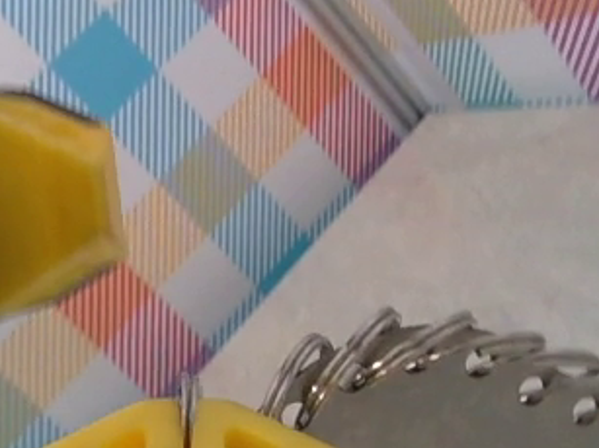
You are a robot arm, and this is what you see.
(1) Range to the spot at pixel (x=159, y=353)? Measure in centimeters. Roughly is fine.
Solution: The depth is 86 cm.
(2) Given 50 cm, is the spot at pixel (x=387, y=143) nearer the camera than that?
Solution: No
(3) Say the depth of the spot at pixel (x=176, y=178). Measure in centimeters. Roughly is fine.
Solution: I'd estimate 85 cm.
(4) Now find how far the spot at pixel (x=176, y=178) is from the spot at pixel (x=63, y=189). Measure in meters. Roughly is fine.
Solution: Around 0.70 m, point to point.
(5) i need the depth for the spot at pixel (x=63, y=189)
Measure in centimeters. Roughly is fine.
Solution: 16 cm or so.
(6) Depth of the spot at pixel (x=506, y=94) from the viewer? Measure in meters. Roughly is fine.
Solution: Depth: 0.83 m.
